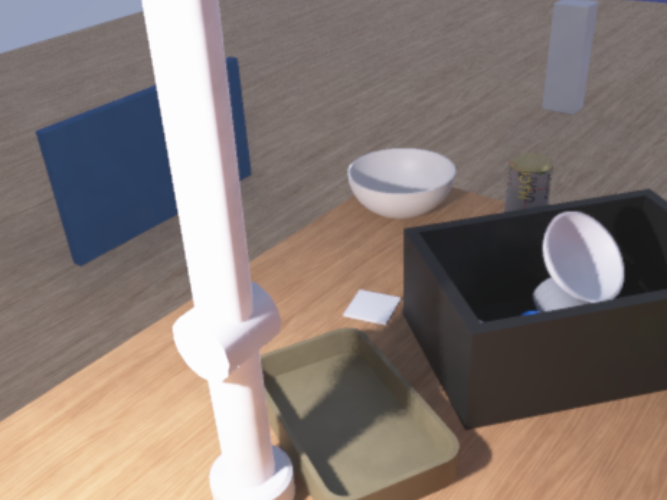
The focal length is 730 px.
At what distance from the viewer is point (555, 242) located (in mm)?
775

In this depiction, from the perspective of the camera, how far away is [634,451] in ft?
2.237

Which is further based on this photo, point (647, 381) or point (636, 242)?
point (636, 242)

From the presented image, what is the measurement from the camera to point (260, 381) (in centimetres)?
57.4

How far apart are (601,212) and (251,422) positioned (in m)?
0.500

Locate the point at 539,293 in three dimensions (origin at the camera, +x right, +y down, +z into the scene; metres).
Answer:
(0.224, 0.047, 0.799)

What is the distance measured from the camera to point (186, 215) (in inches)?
19.00

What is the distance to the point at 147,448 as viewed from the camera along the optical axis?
2.327ft

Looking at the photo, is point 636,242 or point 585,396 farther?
point 636,242

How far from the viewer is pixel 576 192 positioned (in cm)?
270.5

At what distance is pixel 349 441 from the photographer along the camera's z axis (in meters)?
0.703

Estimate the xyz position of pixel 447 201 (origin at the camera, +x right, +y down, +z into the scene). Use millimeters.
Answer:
(174, -75, 1124)

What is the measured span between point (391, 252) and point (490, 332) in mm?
361

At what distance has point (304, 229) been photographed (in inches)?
42.13

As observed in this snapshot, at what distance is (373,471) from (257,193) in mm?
2228

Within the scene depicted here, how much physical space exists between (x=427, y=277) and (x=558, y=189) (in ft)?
6.955
